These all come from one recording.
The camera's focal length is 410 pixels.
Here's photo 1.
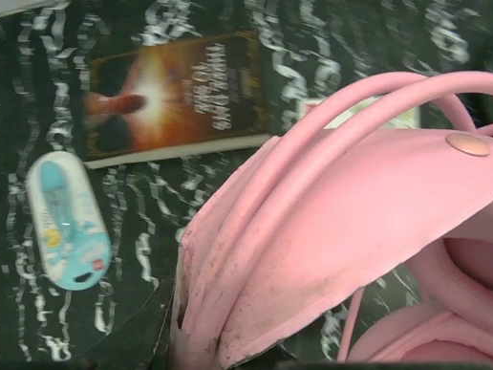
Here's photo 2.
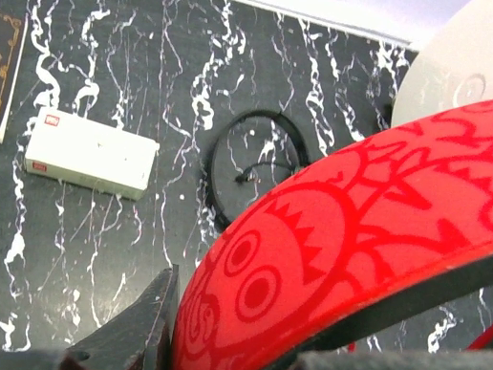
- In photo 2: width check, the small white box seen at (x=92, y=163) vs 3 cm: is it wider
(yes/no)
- yes
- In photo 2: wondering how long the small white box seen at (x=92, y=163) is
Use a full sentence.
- The length of the small white box seen at (x=92, y=163) is about 11.1 cm.
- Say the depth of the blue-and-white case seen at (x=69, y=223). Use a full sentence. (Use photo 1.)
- The photo places the blue-and-white case seen at (x=69, y=223) at a depth of 47.0 cm.
